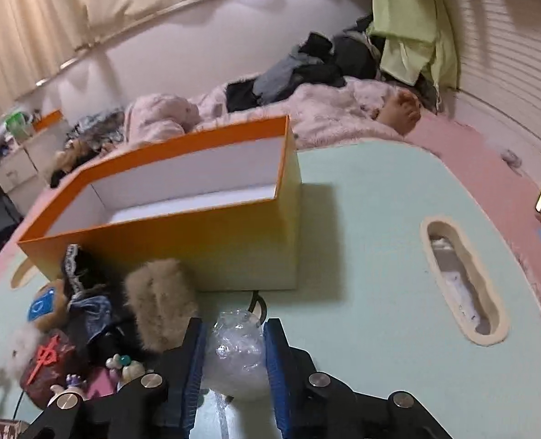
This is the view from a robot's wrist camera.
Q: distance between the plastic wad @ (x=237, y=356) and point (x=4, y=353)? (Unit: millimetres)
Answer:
260 mm
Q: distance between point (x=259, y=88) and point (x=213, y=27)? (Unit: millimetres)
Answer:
493 mm
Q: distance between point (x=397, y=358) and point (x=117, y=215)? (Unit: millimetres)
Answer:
299 mm
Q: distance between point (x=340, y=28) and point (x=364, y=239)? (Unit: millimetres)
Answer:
1360 mm
